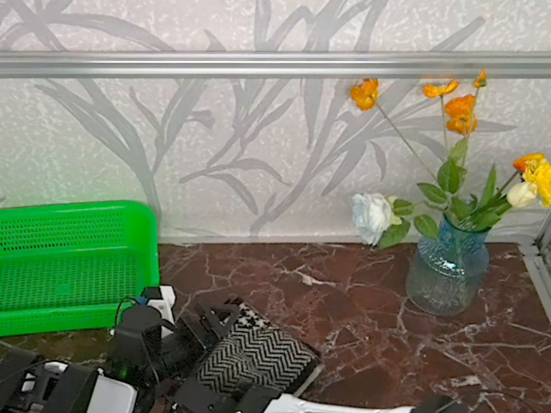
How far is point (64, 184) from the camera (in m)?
1.174
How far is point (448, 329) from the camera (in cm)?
109.9
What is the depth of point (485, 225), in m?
0.989
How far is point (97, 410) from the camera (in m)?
0.684
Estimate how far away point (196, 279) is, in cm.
117.7
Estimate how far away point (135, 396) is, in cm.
77.6
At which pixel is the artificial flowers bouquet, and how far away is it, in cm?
(467, 194), 98.4 cm
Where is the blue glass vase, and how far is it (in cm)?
(446, 270), 103.2 cm
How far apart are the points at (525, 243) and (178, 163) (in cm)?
73.5
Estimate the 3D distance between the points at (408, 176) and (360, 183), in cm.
9.1
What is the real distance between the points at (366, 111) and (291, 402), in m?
0.599
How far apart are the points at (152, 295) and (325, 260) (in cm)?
40.9
